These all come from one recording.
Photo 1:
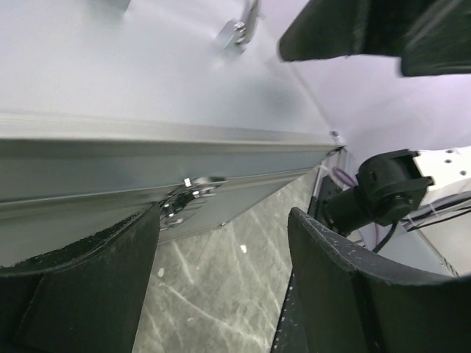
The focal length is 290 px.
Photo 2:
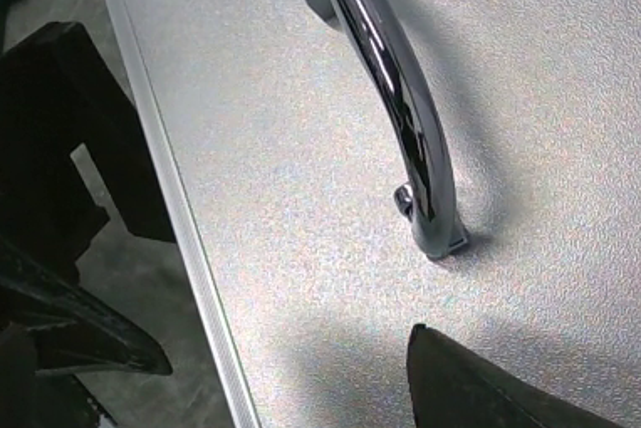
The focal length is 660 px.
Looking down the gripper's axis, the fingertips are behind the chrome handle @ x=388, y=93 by 3.7 cm.
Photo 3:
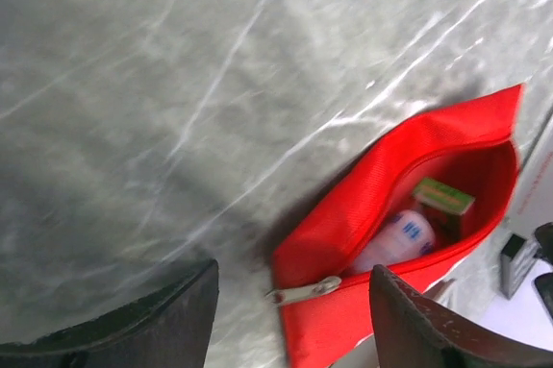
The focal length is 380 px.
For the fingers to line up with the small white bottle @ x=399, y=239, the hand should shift 5.9 cm right.
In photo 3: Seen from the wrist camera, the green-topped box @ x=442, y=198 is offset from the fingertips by 9.0 cm right.
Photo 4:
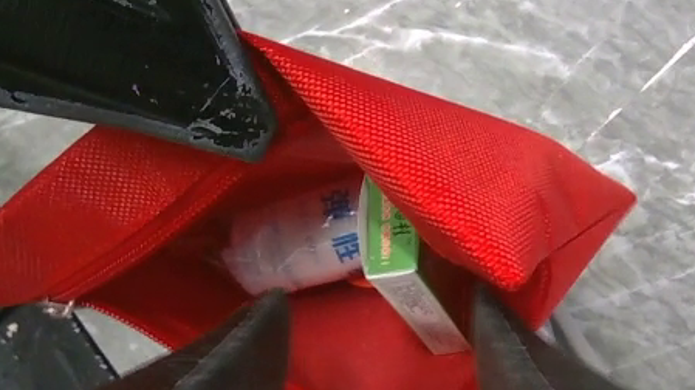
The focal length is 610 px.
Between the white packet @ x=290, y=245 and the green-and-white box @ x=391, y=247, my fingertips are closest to the green-and-white box.
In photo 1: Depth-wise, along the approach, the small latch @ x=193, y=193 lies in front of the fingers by 0.9 cm.
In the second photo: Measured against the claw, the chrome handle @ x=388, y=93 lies right.
